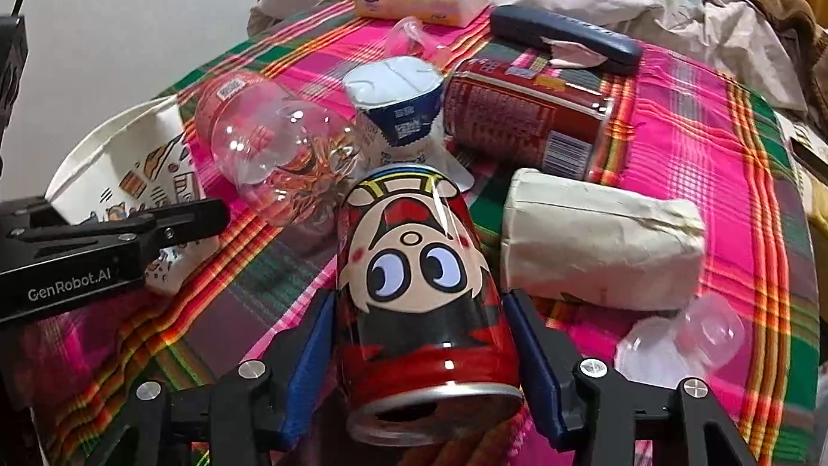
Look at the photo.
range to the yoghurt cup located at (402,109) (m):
0.147
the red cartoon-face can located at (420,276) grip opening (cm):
4.7
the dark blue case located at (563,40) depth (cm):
27.7
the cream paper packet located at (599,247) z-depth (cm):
12.4
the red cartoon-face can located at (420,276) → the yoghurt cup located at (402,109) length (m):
0.078
